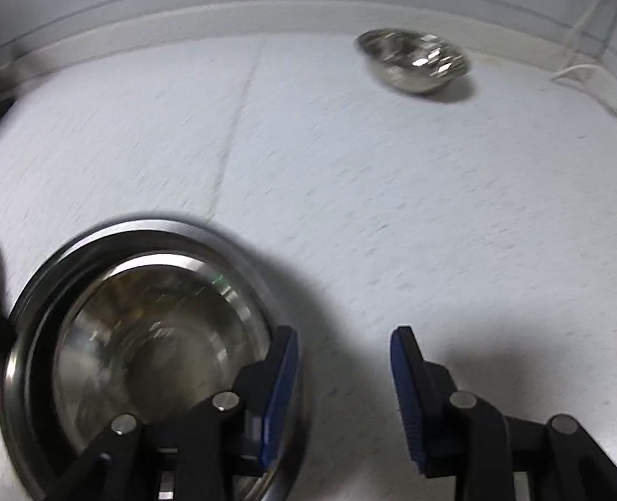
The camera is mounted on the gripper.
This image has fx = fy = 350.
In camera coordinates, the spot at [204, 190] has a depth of 10 inches.
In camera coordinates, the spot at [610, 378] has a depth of 7 inches.
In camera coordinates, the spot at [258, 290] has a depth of 6 inches.
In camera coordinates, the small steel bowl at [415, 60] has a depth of 14 inches.
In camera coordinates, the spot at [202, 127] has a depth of 12 inches.
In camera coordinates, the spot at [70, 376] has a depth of 6 inches.
